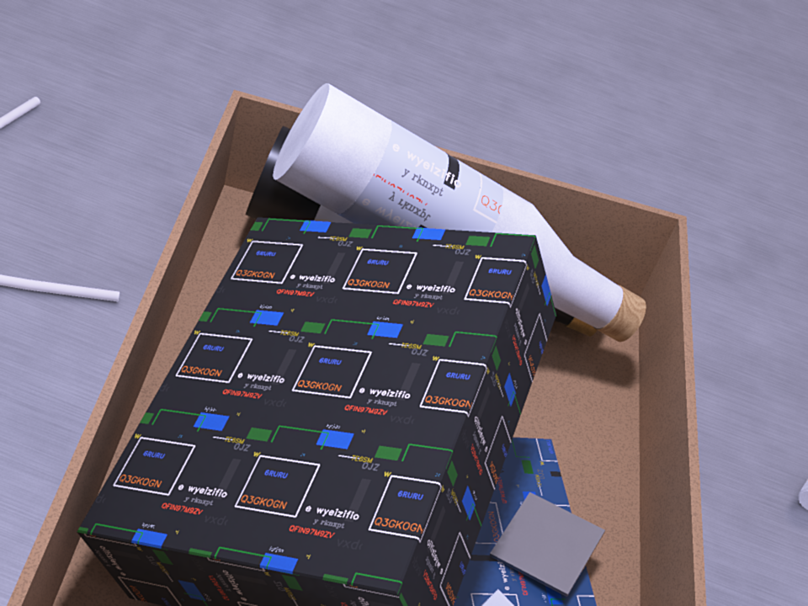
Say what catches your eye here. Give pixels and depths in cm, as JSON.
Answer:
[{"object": "tile", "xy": [548, 544], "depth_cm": 66.8}, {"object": "bottle", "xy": [434, 194], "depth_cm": 69.3}]

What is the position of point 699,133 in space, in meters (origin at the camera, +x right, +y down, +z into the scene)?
(0.242, -0.139, 1.042)

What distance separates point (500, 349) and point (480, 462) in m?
0.053

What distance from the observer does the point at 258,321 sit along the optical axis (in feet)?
2.065

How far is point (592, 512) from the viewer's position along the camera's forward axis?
2.349ft

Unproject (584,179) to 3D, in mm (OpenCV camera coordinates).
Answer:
(135, -92, 955)

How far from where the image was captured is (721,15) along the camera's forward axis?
3.949ft

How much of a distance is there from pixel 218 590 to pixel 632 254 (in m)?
0.394

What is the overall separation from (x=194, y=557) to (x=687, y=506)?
254 mm

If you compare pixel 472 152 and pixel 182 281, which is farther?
pixel 472 152

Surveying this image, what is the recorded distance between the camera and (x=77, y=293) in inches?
29.23

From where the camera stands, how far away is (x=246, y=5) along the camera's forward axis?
1018 mm

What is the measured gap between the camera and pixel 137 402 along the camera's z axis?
696 mm

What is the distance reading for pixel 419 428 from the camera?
55.6 cm

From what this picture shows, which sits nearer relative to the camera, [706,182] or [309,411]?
[309,411]

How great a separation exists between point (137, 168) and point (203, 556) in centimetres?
37.1

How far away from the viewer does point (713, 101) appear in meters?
1.084
